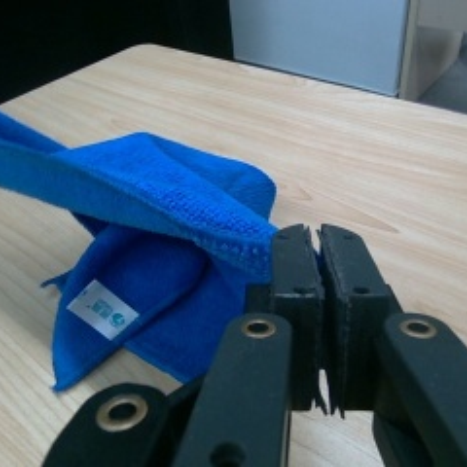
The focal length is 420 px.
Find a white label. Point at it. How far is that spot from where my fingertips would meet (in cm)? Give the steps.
Where the fingertips would meet: at (308, 257), depth ≈ 11.2 cm
White label: at (96, 306), depth ≈ 24.5 cm
Forward = object depth - fingertip depth = 24.5 - 11.2 = 13.3 cm
Right of the fingertips ≈ -11.3 cm
Down from the fingertips ≈ 3.6 cm
Straight-line distance = √(forward² + right² + down²) = √(13.3² + (-11.3)² + 3.6²) = 17.8 cm
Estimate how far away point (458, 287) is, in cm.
26.0
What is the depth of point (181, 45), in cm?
141.3
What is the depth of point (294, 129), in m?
0.41
